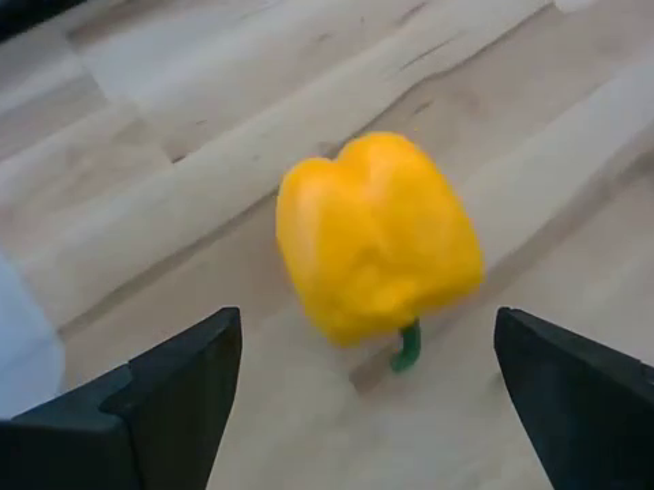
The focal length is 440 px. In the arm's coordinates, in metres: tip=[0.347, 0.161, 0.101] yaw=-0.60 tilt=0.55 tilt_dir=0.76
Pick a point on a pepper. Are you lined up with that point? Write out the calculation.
Pepper: at (379, 249)
Going straight down, the gripper lands at: (341, 329)
Error right in the picture ≈ 0.012 m
Error up in the picture ≈ 0.027 m
Picture right, in the arm's axes = (cos(yaw), sin(yaw)) = (cos(-0.60), sin(-0.60)) = (0.825, -0.565)
Picture up, in the arm's axes = (-sin(yaw), cos(yaw)) = (0.565, 0.825)
Move = error right × picture right + error up × picture up = 0.012 × (0.825, -0.565) + 0.027 × (0.565, 0.825) = (0.025, 0.015) m
New position = tip + move = (0.347, 0.161) + (0.025, 0.015) = (0.372, 0.176) m
Distance to move = √(0.025² + 0.015²) = 0.029 m
Lined up (within 0.02 m)? 0.029 ≥ 0.02, so no
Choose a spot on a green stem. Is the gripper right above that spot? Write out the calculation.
Green stem: at (403, 360)
Going straight down, the gripper lands at: (341, 329)
Error right in the picture ≈ 0.039 m
Error up in the picture ≈ -0.013 m
Picture right, in the arm's axes = (cos(yaw), sin(yaw)) = (cos(-0.60), sin(-0.60)) = (0.825, -0.565)
Picture up, in the arm's axes = (-sin(yaw), cos(yaw)) = (0.565, 0.825)
Move = error right × picture right + error up × picture up = 0.039 × (0.825, -0.565) + (-0.013) × (0.565, 0.825) = (0.025, -0.033) m
New position = tip + move = (0.347, 0.161) + (0.025, -0.033) = (0.372, 0.128) m
Distance to move = √(0.025² + (-0.033)²) = 0.041 m
Lined up (within 0.02 m)? 0.041 ≥ 0.02, so no
